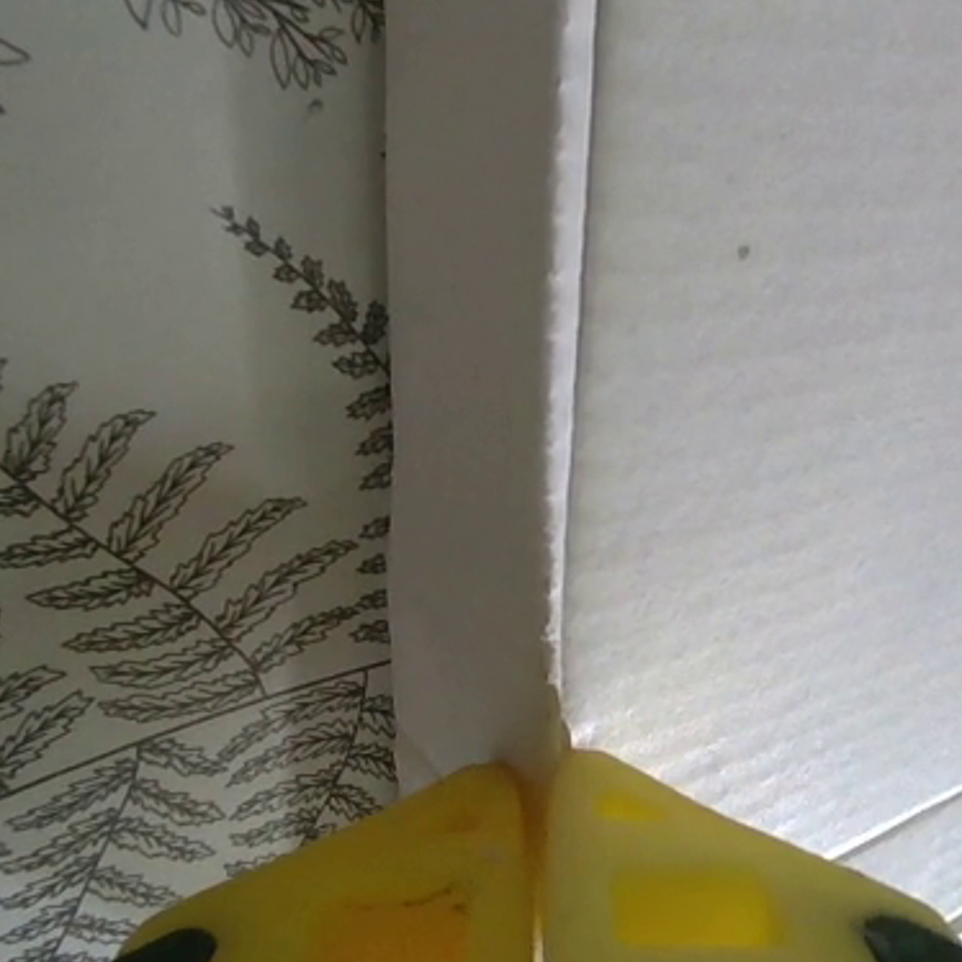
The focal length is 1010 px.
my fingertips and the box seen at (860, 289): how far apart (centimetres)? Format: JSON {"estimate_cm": 5.8}
